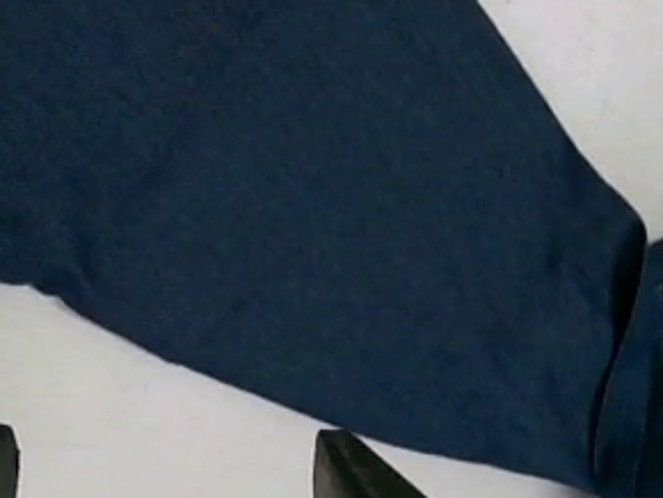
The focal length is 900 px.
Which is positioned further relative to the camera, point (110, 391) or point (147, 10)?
point (110, 391)

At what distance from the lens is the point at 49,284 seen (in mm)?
285

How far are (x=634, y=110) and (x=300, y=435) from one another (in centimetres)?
19.6

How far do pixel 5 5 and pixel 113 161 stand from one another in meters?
0.058

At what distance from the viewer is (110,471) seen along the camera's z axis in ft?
1.090

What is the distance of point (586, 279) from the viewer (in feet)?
1.372

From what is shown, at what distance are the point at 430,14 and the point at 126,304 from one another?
0.144m

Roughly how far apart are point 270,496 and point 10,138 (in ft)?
0.657

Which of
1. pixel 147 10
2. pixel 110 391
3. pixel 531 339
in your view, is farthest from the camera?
pixel 531 339

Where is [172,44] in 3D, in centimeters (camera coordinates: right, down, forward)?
(-4.9, -6.2, 27.8)

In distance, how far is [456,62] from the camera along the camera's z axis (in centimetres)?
33.8

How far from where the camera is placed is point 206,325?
1.063 ft

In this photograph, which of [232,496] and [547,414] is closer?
[232,496]

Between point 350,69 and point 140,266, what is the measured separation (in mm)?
98

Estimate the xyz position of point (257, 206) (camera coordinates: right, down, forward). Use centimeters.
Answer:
(-2.7, -1.4, 31.8)

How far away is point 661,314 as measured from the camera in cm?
43.9

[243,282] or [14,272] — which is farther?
[243,282]

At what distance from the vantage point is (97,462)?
12.86 inches

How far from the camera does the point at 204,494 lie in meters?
0.362

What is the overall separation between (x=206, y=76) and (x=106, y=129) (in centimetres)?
3.7

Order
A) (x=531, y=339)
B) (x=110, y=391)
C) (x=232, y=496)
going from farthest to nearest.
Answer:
(x=531, y=339) > (x=232, y=496) > (x=110, y=391)

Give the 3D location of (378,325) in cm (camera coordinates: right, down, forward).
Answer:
(1.8, 3.1, 36.8)

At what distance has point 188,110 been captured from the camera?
0.290m
